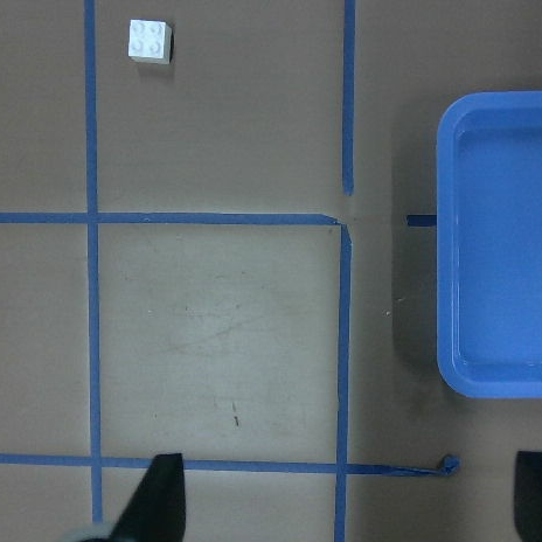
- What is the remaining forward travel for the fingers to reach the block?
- about 34.5 cm
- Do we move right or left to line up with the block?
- left
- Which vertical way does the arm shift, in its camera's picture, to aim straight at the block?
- up
